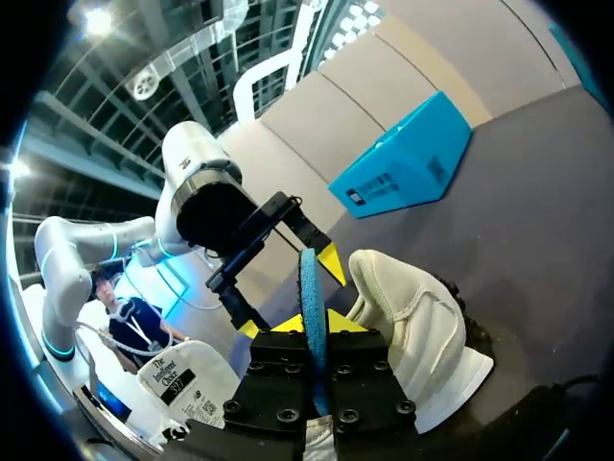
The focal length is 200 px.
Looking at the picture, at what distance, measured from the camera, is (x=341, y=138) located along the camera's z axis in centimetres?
176.5

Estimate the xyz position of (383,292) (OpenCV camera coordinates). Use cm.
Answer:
(3.4, 3.0, 10.2)

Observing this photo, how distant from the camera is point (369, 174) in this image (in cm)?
41.7

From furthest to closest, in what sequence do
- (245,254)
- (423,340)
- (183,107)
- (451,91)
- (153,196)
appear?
(153,196) > (183,107) > (451,91) > (245,254) > (423,340)

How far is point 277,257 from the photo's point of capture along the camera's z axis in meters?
1.59

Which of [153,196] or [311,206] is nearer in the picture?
[311,206]

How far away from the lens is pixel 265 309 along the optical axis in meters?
0.70

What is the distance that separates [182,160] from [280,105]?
1.91 meters

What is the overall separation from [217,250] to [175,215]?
0.06 m

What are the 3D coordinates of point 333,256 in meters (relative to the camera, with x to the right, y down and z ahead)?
(0.011, 0.018, 0.173)

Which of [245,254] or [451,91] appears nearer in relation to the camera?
[245,254]

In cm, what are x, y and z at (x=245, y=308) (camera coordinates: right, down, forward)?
(-7.4, 7.1, 18.1)

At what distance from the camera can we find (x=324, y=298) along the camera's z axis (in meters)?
0.40

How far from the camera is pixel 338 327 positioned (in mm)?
94

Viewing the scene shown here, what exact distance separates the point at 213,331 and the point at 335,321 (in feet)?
6.47

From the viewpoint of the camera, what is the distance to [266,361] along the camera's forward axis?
2.79 inches

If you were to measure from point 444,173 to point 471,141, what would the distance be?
0.17 metres

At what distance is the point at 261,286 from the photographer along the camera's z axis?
5.498ft

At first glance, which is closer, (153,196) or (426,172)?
(426,172)

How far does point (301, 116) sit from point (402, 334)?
203.6 centimetres

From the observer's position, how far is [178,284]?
1.50 meters

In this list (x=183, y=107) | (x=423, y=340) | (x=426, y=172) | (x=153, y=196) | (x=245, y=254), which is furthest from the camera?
(x=153, y=196)

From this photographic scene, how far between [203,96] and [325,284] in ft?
19.92
